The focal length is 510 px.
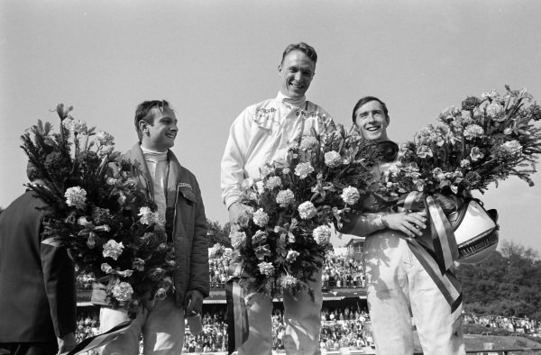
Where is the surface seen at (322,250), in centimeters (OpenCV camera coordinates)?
(39, 55, 387)

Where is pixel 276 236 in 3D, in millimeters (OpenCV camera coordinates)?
(44, 442, 3828)

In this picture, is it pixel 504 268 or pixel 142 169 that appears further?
pixel 504 268

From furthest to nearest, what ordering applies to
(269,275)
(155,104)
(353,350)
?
(353,350) → (155,104) → (269,275)

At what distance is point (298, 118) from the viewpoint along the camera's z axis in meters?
4.54

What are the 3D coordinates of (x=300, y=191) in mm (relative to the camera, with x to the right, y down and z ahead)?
(233, 108, 3945)

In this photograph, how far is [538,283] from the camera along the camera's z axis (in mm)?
68375

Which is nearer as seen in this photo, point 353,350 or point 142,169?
point 142,169

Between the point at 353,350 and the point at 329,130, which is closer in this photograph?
the point at 329,130

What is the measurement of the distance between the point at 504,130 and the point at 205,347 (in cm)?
2415

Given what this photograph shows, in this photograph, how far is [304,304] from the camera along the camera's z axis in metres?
3.88

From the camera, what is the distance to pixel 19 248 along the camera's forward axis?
4.08 metres

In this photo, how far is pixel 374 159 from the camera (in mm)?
4172

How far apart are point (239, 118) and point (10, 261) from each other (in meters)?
2.23

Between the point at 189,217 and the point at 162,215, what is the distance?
26cm

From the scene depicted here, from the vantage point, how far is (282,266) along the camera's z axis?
3.80 m

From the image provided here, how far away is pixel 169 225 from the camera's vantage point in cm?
428

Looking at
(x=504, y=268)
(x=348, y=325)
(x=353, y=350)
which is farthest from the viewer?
(x=504, y=268)

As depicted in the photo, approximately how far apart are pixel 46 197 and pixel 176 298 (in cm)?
125

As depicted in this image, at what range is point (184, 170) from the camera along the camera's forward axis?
4641 mm

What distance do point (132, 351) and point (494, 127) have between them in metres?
3.38

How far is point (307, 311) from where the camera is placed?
386 centimetres

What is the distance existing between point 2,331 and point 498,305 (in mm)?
66040
